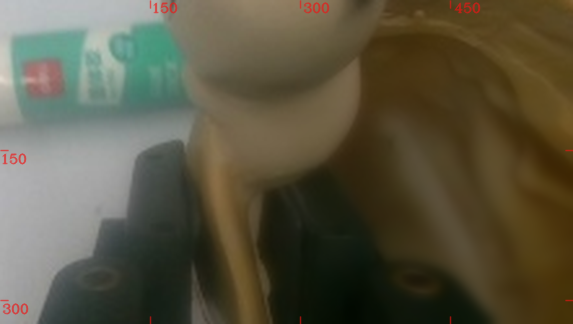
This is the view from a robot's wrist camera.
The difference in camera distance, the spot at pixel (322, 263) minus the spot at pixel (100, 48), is -74 mm.
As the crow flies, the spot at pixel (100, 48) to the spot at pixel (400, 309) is 116 mm.
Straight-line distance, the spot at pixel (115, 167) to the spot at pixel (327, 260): 106 mm.
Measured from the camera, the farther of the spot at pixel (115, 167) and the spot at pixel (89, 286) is the spot at pixel (115, 167).
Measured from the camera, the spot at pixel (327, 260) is 77 mm away.
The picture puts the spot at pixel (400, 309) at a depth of 68 mm.
